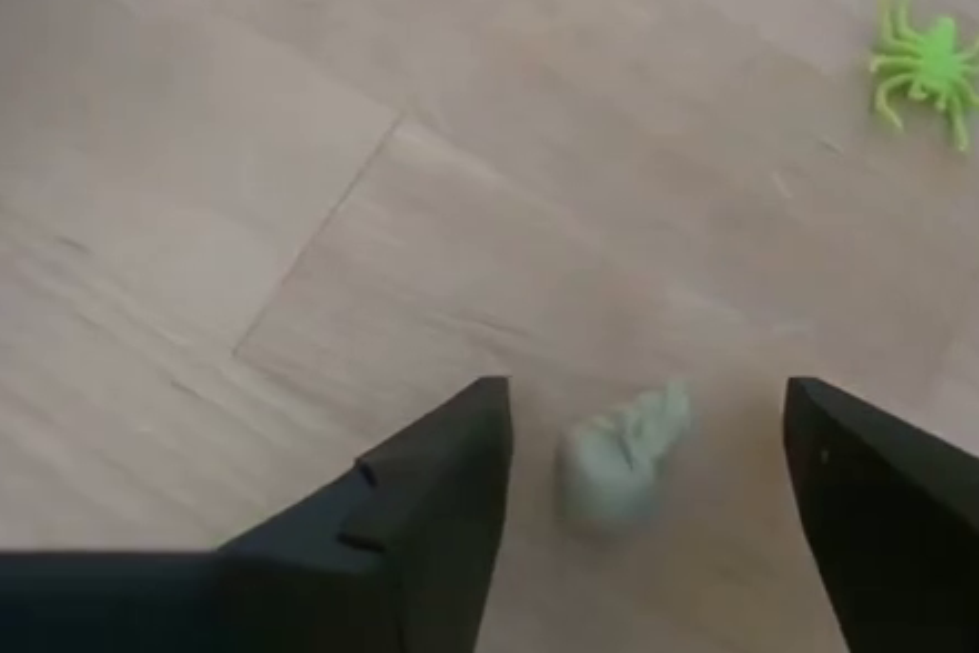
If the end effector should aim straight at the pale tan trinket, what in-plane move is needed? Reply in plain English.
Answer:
For a straight-on approach to the pale tan trinket, shift the end effector 0.1 in left and 0.4 in down.
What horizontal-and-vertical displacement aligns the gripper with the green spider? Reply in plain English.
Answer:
Aiming the tool tip at the green spider without moving forward requires 2.3 in right and 1.8 in up.
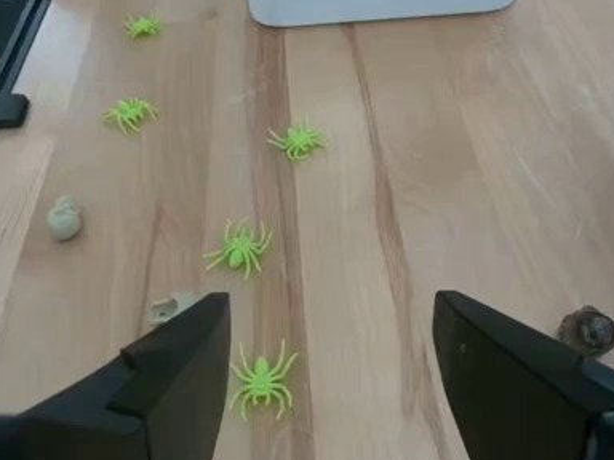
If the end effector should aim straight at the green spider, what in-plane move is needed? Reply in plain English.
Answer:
For a straight-on approach to the green spider, shift the end effector 0.7 in left and 3.0 in down.
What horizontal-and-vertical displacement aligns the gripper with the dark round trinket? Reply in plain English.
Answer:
Aiming the tool tip at the dark round trinket without moving forward requires 4.1 in right and 1.9 in down.
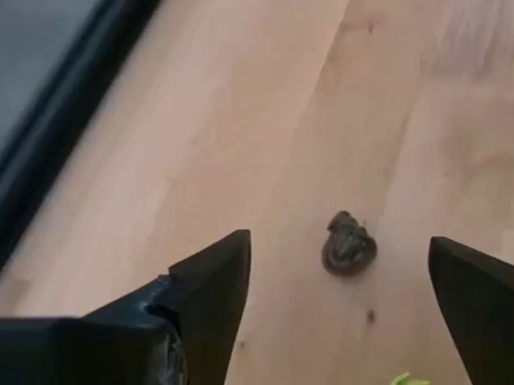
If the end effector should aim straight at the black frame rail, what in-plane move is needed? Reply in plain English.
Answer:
For a straight-on approach to the black frame rail, shift the end effector 5.6 in left and 0.4 in up.
